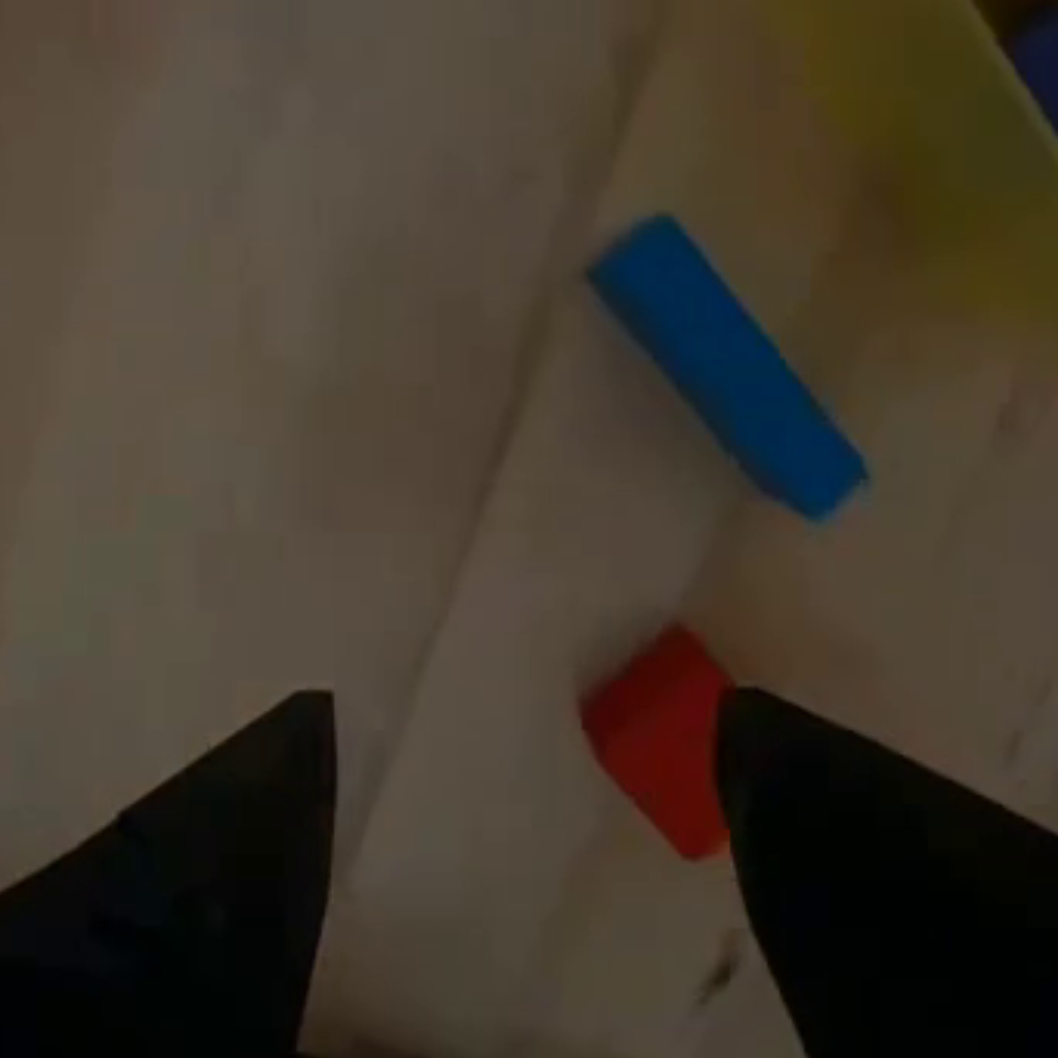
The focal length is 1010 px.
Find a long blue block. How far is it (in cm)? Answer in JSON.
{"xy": [657, 279], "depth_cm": 17.3}
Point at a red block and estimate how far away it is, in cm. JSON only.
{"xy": [651, 709], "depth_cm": 19.7}
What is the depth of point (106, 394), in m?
0.206
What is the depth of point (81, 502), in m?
0.211
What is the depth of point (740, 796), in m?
0.096
